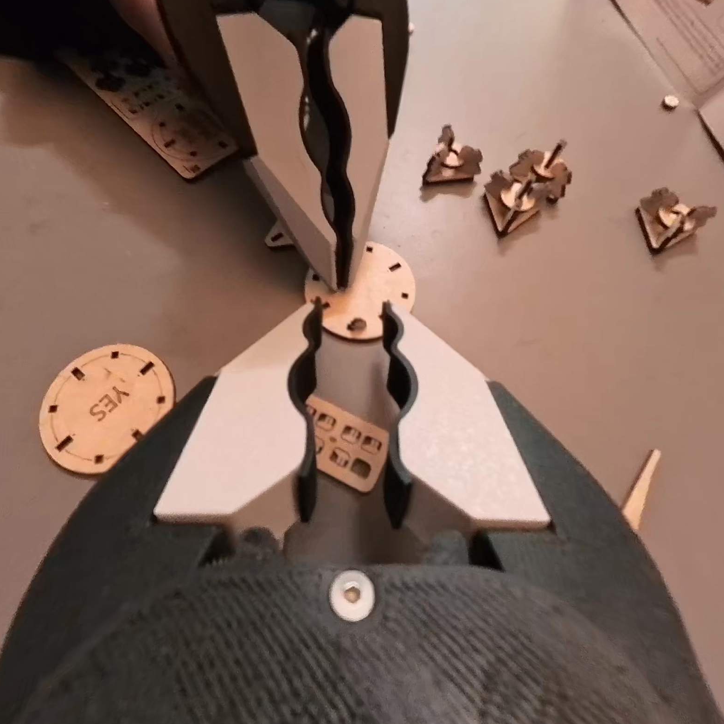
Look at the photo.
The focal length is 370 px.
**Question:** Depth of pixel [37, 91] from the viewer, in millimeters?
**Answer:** 211 millimeters.

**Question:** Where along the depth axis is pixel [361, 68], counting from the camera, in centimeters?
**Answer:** 14 centimeters.

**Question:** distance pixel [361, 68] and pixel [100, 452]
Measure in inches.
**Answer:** 7 inches.

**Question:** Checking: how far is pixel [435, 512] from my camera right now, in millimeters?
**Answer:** 71 millimeters.

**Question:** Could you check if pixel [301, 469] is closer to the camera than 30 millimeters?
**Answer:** No.

